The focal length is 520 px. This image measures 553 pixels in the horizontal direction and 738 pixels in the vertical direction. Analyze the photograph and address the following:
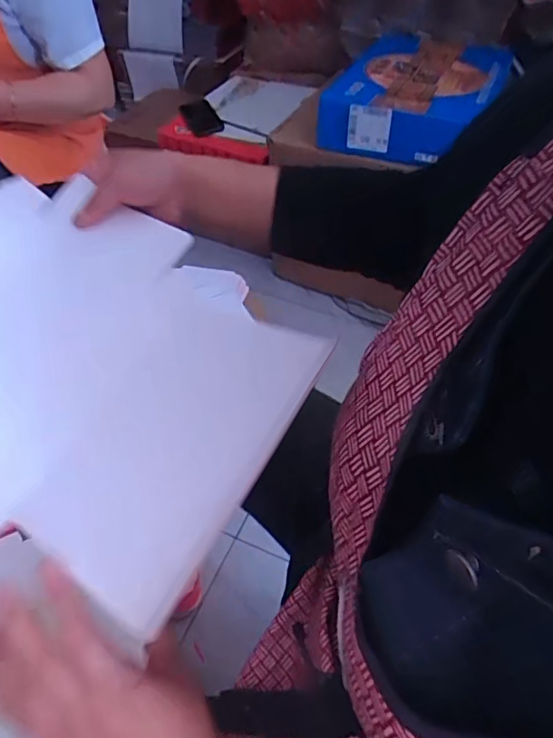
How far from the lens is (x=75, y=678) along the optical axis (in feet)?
0.917

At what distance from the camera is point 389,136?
3.302 feet

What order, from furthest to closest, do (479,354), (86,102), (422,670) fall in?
(86,102)
(479,354)
(422,670)

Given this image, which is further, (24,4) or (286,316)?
(286,316)

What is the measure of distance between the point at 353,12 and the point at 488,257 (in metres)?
1.445

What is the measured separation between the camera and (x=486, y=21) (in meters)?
1.214

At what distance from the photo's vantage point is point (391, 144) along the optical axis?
1.011 meters

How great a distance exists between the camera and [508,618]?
182 millimetres

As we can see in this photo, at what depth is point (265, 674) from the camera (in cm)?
44.6

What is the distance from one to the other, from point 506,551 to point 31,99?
1.024 meters

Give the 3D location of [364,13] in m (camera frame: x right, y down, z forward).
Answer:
(0.232, -0.935, 1.375)

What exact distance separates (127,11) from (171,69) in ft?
0.704

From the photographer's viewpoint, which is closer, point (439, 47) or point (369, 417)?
point (369, 417)

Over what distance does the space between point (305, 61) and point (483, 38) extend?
478 millimetres

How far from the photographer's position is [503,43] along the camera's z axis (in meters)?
1.253

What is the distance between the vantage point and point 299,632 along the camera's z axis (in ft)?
1.492

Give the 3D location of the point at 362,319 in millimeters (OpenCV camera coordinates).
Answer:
(212, -122, 1293)

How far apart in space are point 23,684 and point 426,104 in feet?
3.475

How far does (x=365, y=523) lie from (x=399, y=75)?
113.5 centimetres

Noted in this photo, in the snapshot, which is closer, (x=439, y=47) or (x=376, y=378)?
(x=376, y=378)

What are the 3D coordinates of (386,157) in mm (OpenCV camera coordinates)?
(216, -414, 1025)

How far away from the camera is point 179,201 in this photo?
45.2 cm

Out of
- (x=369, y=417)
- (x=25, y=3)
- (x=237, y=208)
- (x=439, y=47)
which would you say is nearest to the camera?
(x=369, y=417)
